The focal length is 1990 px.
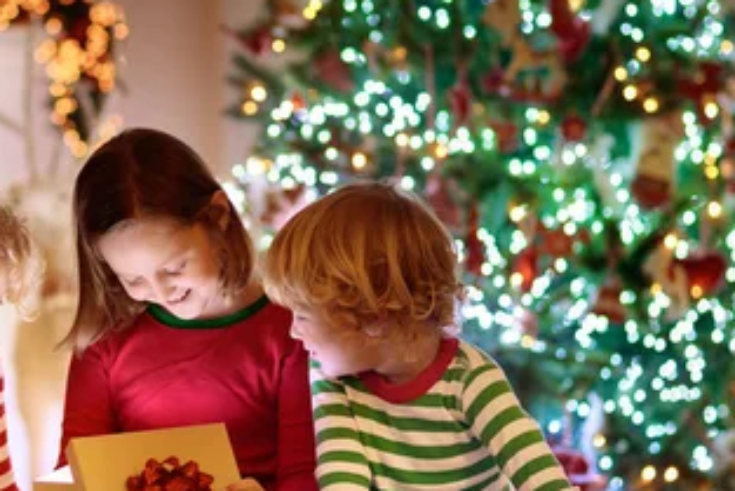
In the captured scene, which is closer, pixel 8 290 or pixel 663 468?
pixel 8 290

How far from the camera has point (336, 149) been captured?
4224 millimetres

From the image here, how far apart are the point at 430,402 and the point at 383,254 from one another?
201 mm

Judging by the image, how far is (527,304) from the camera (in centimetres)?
414

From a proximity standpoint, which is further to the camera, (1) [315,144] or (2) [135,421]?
(1) [315,144]

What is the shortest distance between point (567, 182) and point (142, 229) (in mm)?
1762

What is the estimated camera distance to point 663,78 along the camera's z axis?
4218mm

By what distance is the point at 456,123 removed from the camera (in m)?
4.16

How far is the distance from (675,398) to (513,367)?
0.35 m

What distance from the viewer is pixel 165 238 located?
258 centimetres

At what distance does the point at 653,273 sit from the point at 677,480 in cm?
45

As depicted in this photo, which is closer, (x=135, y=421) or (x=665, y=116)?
(x=135, y=421)

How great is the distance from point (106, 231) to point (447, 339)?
0.46 m

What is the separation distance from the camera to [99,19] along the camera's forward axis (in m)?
4.85

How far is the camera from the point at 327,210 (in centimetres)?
247

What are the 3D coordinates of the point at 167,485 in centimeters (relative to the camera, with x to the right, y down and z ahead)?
(-23, 28, 231)

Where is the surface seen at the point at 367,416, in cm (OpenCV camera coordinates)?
(0, 21, 248)

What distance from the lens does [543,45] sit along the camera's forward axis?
4249mm

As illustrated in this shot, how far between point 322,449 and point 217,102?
274 centimetres

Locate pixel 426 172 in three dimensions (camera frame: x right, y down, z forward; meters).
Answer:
(0.12, -0.15, 4.15)

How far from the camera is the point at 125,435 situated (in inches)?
93.7
